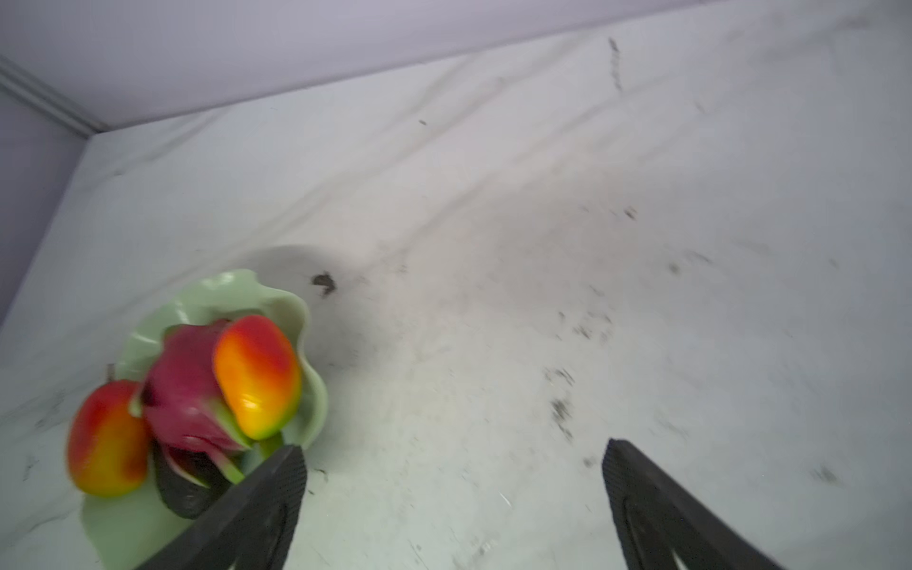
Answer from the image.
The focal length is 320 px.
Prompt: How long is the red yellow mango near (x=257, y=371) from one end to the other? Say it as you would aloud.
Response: Eight centimetres

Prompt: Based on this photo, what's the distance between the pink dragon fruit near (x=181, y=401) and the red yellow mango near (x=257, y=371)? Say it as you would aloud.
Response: Seven centimetres

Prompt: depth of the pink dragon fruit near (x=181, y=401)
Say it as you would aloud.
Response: Twenty-three centimetres

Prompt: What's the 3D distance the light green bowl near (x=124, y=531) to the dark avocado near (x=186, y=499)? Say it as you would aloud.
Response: Five centimetres

